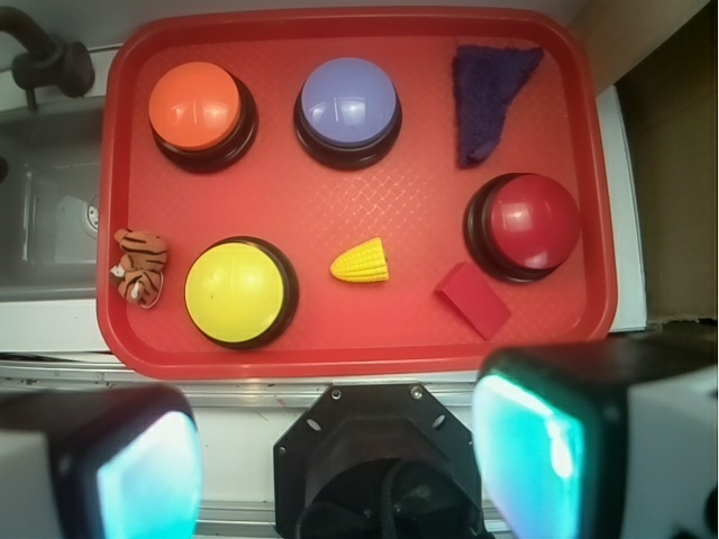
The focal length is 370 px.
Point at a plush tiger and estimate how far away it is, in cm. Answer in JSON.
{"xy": [139, 265], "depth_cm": 26.2}
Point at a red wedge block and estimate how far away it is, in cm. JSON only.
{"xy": [473, 298], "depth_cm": 28.4}
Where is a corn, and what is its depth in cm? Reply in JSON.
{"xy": [360, 263], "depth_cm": 28.0}
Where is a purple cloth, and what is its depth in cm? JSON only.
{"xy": [489, 84], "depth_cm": 29.3}
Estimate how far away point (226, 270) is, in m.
0.260
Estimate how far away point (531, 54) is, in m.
0.297
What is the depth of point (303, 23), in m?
0.294
